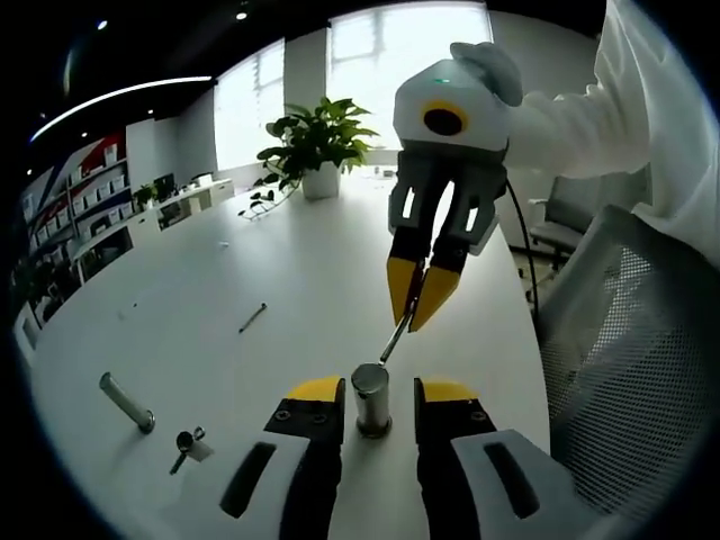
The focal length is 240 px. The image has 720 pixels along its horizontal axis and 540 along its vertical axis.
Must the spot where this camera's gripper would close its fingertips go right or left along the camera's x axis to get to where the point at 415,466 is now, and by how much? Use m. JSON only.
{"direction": "right", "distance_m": 0.024}

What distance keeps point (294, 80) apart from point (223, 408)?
320.3cm

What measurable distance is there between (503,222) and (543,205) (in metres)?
0.57

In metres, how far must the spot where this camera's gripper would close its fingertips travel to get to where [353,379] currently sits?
0.01

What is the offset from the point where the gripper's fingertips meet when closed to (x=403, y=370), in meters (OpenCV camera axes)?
(0.021, 0.024, 0.077)

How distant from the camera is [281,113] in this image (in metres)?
2.42

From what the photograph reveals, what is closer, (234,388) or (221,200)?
(234,388)

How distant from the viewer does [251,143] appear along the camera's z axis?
2785 millimetres

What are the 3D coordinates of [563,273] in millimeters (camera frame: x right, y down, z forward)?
(217, -1, 212)

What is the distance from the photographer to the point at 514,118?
144mm

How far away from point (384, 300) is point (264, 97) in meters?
3.59

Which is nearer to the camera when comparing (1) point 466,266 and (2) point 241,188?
(1) point 466,266

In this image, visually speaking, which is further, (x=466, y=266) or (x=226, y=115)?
(x=226, y=115)

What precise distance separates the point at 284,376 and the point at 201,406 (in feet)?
0.29

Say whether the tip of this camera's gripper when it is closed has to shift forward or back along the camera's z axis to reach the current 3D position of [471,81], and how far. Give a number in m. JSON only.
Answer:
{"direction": "back", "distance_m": 0.026}

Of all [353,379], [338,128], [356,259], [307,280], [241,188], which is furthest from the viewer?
[241,188]

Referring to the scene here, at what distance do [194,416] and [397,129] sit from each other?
10.97 inches

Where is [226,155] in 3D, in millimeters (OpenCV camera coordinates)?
(-2456, -1979, 3030)

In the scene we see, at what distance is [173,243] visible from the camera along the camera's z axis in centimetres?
51.7

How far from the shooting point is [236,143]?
286.2 centimetres

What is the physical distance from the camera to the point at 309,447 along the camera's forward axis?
6.2 centimetres

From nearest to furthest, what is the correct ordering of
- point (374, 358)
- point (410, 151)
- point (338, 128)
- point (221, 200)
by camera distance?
point (410, 151)
point (374, 358)
point (338, 128)
point (221, 200)

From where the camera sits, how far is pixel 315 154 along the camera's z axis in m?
0.64

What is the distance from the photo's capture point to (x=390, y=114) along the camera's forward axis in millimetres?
1996

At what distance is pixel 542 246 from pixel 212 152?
508.3 centimetres

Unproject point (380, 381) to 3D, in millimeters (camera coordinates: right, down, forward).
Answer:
(3, 55, 114)

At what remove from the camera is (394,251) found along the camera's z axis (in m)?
0.16
